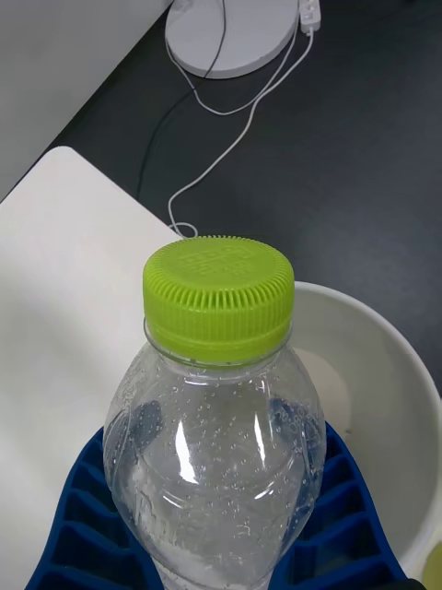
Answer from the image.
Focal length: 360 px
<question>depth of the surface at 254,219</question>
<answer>Close to 133.7 centimeters.</answer>
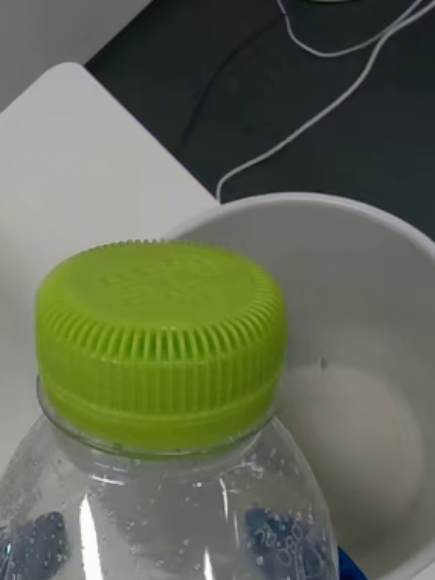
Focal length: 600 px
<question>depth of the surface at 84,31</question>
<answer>Close to 180.2 centimeters.</answer>
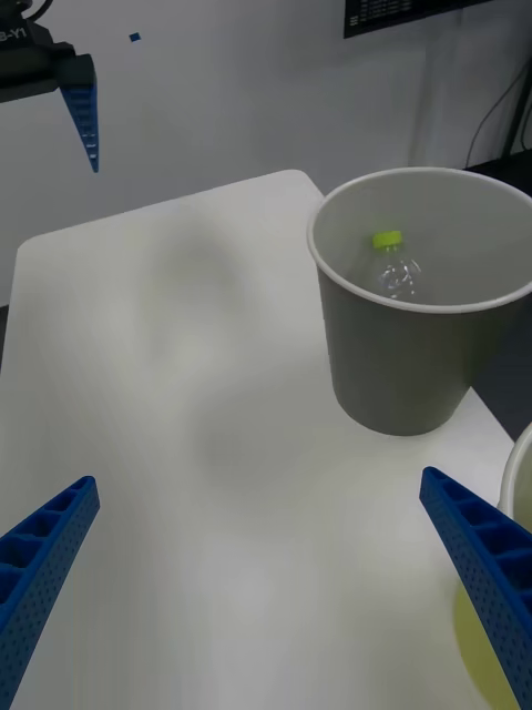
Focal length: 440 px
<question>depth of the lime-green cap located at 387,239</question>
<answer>Close to 47.0 centimeters.</answer>
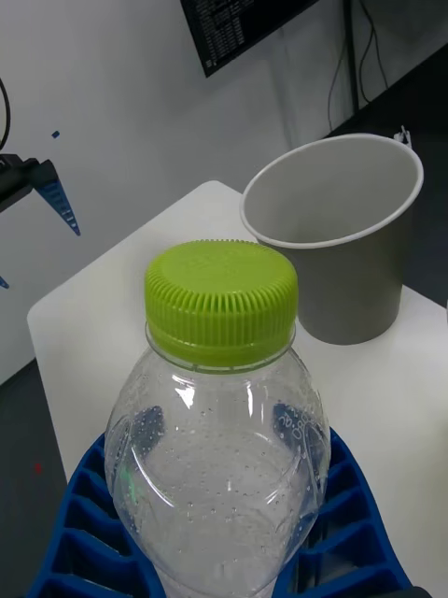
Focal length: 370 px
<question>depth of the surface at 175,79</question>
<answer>Close to 167.3 centimeters.</answer>
